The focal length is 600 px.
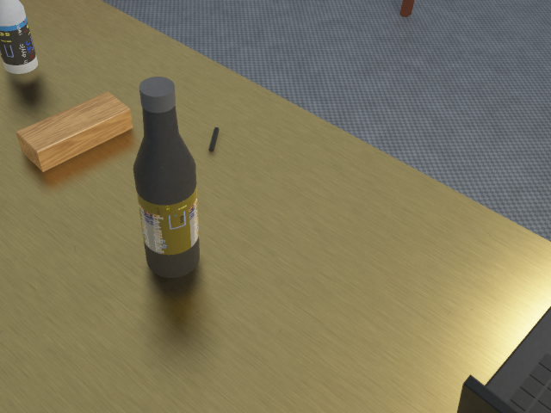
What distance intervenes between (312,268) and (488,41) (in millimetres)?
2121

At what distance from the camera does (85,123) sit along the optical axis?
783 mm

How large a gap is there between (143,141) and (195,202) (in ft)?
0.29

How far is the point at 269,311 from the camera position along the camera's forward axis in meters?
0.64

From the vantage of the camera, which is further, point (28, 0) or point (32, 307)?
point (28, 0)

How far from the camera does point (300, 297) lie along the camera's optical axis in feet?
2.15

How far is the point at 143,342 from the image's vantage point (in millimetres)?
604

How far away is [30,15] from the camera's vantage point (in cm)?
102.7

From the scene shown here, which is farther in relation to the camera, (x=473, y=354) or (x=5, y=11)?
(x=5, y=11)

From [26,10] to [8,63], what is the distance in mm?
191

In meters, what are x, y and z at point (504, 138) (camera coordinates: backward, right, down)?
(-2.036, 0.777, -0.229)

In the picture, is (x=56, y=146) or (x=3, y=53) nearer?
(x=56, y=146)

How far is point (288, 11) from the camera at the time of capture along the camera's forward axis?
255.5 centimetres

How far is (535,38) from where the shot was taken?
2.52m

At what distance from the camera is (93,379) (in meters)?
0.57

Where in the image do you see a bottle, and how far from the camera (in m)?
[166,185], 0.562 m

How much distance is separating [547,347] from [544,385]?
0.153ft

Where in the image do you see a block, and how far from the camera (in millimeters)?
(74, 131), 771 millimeters

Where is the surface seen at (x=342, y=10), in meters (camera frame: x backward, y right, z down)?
(-2.589, 0.287, -0.843)
